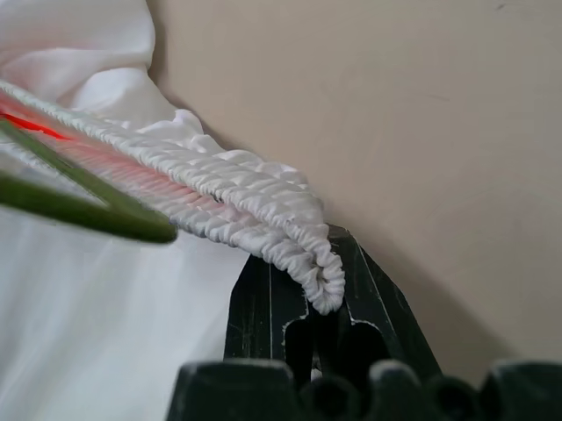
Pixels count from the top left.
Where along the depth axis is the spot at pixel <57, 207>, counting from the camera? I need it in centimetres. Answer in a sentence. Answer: It's about 7.5 cm away.
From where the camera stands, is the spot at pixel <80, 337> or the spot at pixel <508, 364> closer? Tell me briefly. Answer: Closer: the spot at pixel <508, 364>
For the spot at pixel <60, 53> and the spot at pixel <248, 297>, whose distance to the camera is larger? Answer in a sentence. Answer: The spot at pixel <60, 53> is farther.
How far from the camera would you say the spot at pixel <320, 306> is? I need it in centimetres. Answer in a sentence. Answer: That's 6.2 cm.
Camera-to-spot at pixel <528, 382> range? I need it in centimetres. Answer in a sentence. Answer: Its depth is about 4.7 cm.
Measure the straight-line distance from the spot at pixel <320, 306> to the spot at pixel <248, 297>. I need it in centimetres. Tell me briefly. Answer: Just about 1.3 cm.
